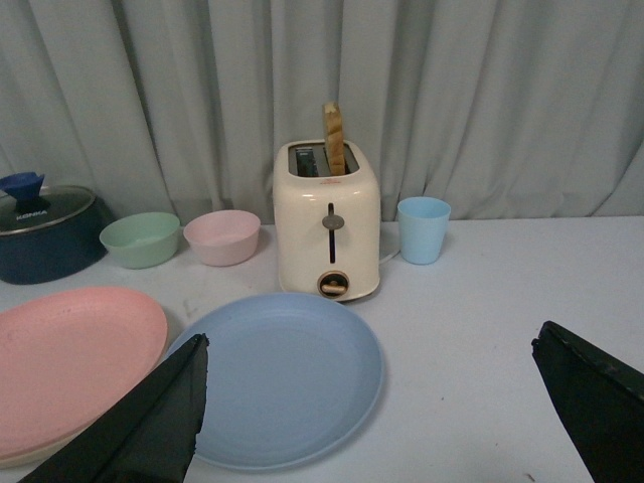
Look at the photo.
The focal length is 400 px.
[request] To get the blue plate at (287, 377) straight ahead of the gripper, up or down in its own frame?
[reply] down
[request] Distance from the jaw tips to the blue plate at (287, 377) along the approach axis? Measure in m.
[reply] 0.224 metres
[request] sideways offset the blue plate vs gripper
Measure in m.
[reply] left: 0.046 metres
